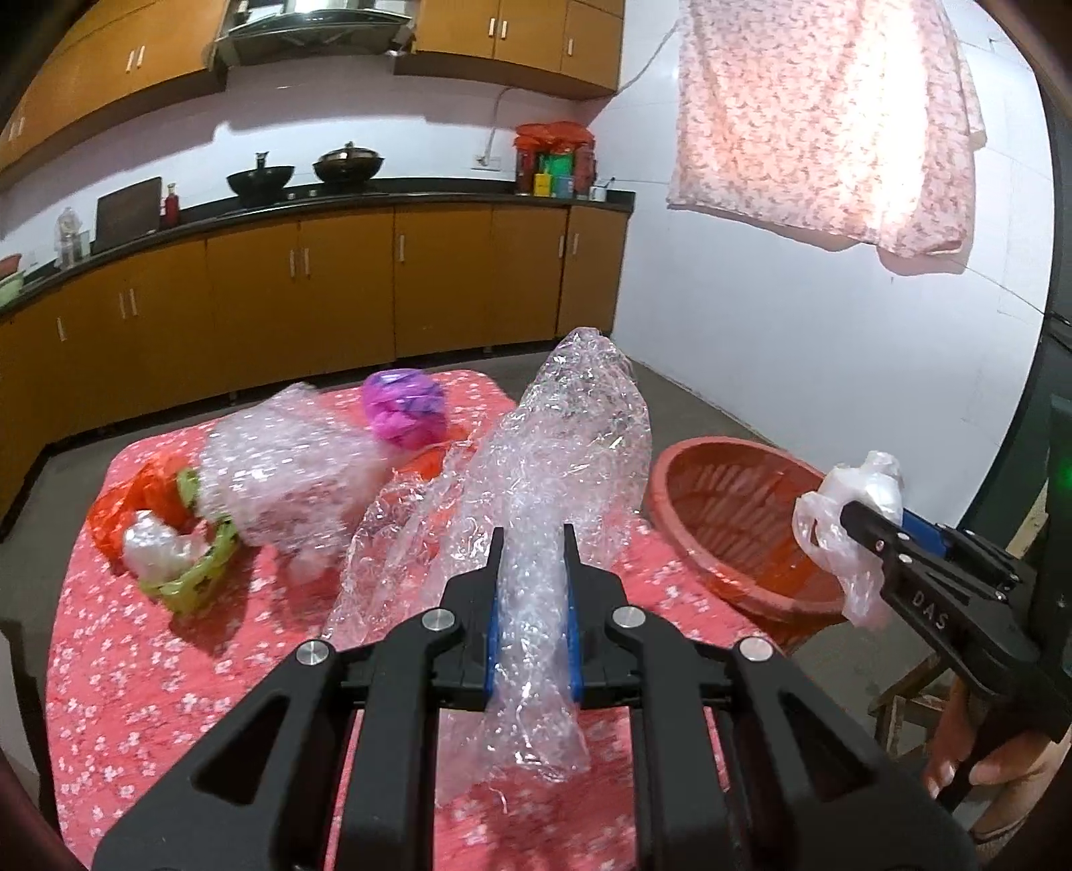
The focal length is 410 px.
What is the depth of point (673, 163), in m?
1.525
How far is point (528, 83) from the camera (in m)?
1.618
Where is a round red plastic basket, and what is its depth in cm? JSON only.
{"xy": [731, 510], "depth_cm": 50.1}
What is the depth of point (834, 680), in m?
0.615
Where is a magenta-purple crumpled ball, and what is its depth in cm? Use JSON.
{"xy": [406, 409], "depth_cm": 27.7}
